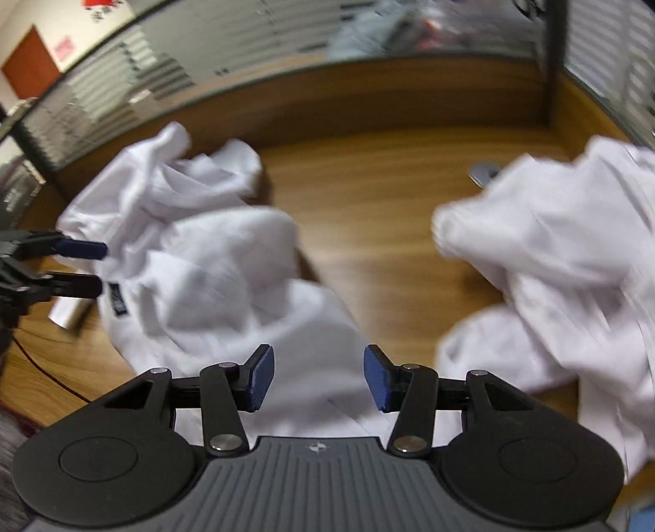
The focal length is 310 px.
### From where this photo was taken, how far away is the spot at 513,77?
44 centimetres or so.

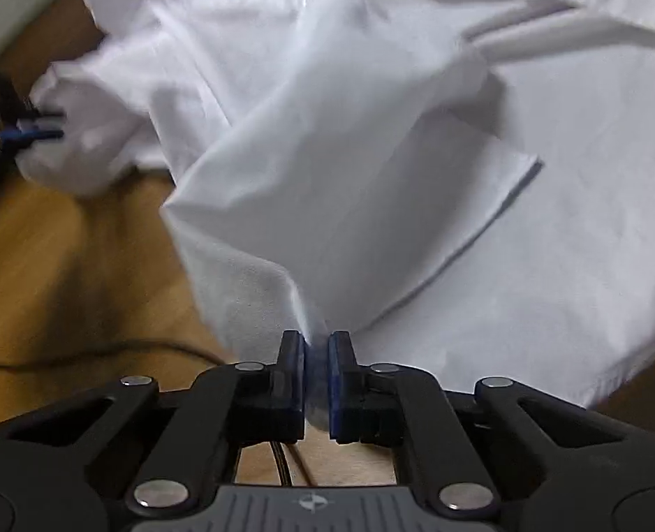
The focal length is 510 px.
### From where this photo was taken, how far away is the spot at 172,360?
35 centimetres or so.

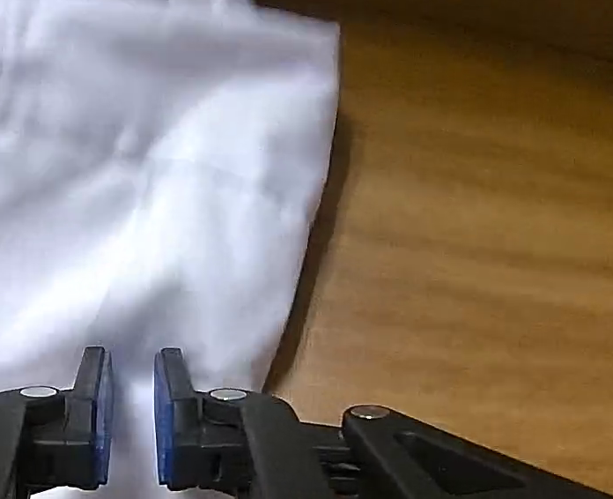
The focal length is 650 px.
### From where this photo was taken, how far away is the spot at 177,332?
18 centimetres or so.

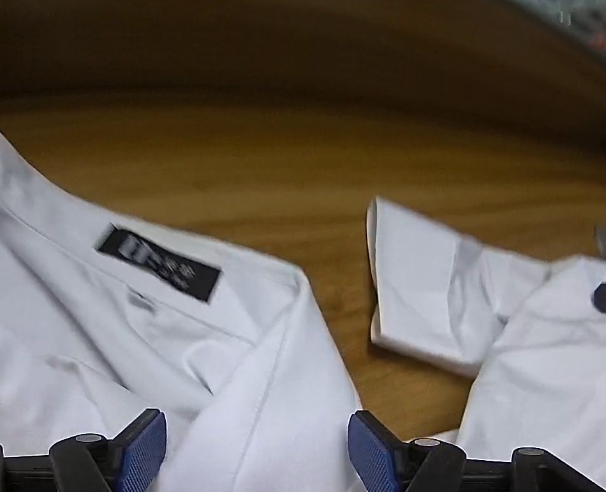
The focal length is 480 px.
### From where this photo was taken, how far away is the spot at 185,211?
27 centimetres or so.

